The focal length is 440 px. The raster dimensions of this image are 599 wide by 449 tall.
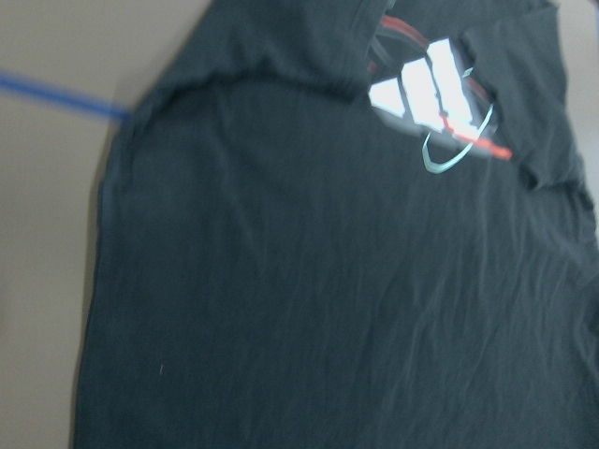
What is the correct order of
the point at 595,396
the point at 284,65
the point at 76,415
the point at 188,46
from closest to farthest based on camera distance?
the point at 76,415 → the point at 188,46 → the point at 284,65 → the point at 595,396

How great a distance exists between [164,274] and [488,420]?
309 mm

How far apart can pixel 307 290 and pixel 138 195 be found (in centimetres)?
12.5

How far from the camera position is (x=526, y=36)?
20.26 inches

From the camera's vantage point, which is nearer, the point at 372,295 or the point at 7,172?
the point at 7,172

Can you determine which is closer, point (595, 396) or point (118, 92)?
point (118, 92)

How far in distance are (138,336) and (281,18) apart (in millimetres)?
239

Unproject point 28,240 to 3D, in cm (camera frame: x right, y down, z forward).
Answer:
(-13.6, 0.7, 21.8)

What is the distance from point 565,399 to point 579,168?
0.259m

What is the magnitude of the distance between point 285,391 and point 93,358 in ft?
0.389

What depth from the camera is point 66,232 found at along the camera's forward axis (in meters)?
0.228

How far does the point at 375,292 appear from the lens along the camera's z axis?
13.03 inches

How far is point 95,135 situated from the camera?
0.244 meters

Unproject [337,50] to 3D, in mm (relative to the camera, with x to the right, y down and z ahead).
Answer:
(30, -140, 345)

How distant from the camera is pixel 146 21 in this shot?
270 millimetres

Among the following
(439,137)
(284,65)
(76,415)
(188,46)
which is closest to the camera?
(76,415)

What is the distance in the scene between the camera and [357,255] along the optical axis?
1.072ft

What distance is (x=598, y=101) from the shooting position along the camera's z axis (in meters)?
0.608

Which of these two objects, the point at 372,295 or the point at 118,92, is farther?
the point at 372,295

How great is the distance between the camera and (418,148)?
0.383 meters

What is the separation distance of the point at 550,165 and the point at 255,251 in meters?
0.377

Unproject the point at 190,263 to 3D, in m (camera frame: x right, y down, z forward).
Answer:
(-0.065, 0.022, 0.258)

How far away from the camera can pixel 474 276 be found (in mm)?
396
